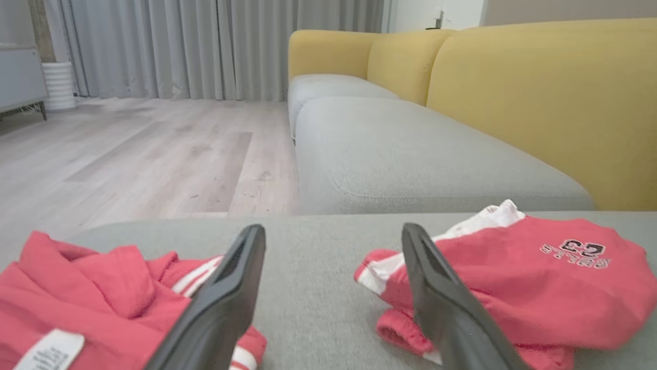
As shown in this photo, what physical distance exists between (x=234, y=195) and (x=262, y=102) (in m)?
2.22

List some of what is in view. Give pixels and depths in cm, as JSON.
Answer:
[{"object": "yellow backrest", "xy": [585, 104], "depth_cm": 76.2}, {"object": "crumpled garment", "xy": [93, 300], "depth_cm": 22.2}]

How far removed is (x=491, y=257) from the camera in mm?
301

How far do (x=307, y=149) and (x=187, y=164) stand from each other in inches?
36.48

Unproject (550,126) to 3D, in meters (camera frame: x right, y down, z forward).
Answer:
(0.560, -0.147, 0.860)

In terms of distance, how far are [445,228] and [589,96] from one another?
2.012 ft

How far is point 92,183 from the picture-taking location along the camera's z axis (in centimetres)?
143.7

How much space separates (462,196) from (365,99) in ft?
3.08

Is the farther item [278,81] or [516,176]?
[278,81]

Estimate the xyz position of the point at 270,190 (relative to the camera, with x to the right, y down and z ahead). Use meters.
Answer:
(-0.241, 0.023, 1.440)

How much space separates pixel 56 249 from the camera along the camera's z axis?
259 millimetres

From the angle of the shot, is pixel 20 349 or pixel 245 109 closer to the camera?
pixel 20 349

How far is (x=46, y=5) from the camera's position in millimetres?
2904

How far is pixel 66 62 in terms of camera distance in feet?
8.68

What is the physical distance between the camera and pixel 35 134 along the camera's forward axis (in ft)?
6.82

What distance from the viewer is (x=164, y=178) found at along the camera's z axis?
1516 millimetres

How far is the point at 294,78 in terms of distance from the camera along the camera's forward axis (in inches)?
105.11

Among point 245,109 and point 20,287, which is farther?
point 245,109
